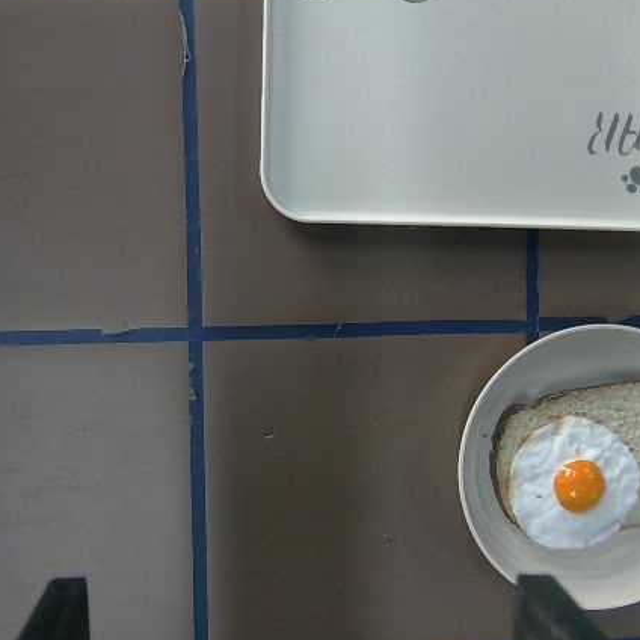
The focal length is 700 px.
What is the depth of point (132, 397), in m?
0.485
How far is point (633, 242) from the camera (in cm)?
49.9
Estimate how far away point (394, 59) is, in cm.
48.2
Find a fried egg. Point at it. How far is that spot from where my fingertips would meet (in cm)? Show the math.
Where the fingertips would meet: at (295, 595), depth ≈ 16.0 cm
Fried egg: at (574, 477), depth ≈ 47.1 cm
Forward = object depth − fingertip depth = 47.1 − 16.0 = 31.1 cm
Right of the fingertips ≈ 21.2 cm
Down from the fingertips ≈ 3.3 cm
Distance = √(forward² + right² + down²) = √(31.1² + 21.2² + 3.3²) = 37.8 cm
